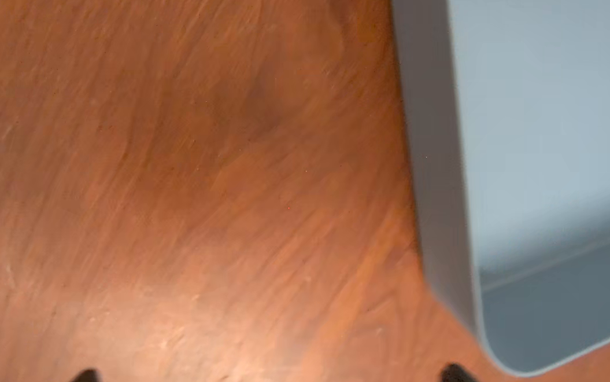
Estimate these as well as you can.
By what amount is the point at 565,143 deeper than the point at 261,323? 3.1 centimetres
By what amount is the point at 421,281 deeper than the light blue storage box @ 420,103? 4.0 centimetres
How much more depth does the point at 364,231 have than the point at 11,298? 4.1 centimetres
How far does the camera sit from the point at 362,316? 18.0 centimetres
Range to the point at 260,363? 16.8 centimetres
